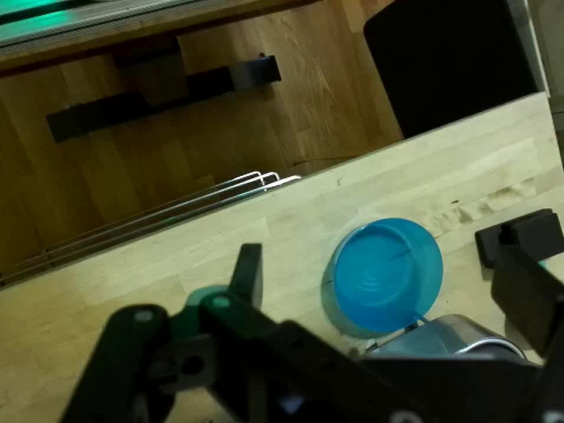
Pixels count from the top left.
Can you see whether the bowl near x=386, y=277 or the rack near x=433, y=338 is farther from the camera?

bowl

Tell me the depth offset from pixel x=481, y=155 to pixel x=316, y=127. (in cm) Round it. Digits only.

89

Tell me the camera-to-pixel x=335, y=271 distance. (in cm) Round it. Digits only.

45

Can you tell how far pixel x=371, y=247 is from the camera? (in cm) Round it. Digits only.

47

